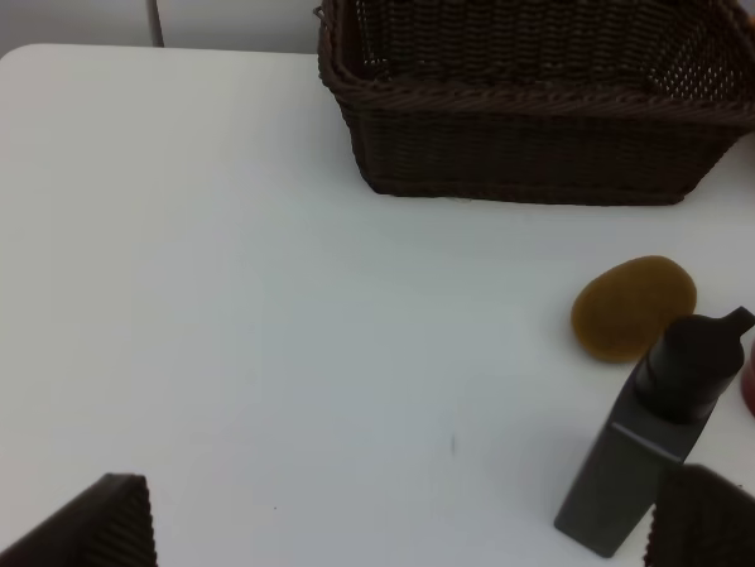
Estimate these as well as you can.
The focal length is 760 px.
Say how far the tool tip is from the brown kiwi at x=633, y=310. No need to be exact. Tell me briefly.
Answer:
39 cm in a straight line.
